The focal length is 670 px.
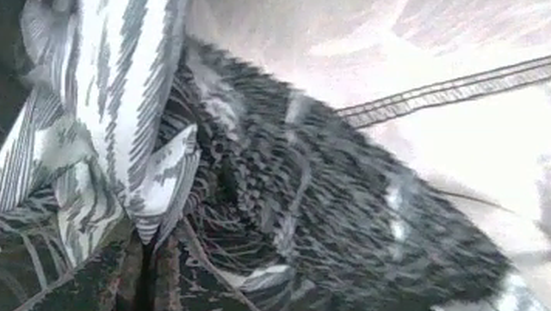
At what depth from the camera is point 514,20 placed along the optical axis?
201 mm

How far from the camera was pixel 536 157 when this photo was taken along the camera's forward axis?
219 millimetres

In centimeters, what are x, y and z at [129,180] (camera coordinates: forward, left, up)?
(13.5, 3.0, -0.5)

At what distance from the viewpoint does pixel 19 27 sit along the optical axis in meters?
0.15

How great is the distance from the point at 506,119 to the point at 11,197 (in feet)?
0.48

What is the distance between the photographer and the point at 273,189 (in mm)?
176

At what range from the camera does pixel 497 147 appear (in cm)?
21.5

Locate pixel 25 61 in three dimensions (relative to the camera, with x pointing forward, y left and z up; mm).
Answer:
(154, 60, 23)

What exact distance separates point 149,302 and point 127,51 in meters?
0.06

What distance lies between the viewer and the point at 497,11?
7.88 inches

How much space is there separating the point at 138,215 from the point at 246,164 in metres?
0.05

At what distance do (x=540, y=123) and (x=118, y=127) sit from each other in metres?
0.14

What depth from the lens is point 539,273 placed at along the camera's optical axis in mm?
225

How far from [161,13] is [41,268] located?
2.52 inches

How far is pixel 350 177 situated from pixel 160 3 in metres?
0.07

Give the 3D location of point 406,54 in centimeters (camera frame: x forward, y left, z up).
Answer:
(20.3, -3.7, 3.0)

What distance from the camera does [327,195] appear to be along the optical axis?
7.20 inches

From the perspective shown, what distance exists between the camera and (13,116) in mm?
153
